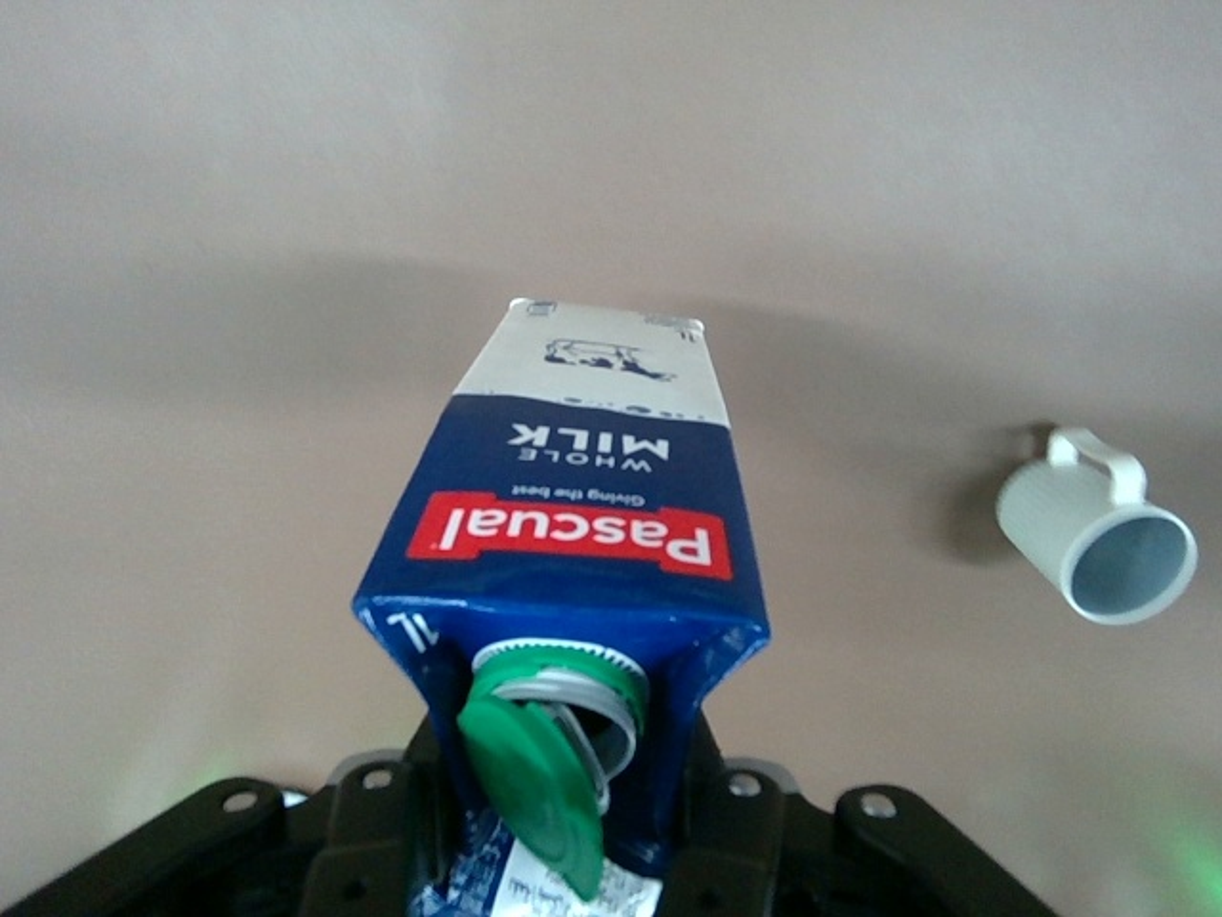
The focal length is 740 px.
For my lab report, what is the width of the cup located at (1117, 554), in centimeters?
Best guess: 8.0 cm.

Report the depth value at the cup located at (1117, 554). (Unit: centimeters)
Roughly 52.3 cm from the viewpoint.

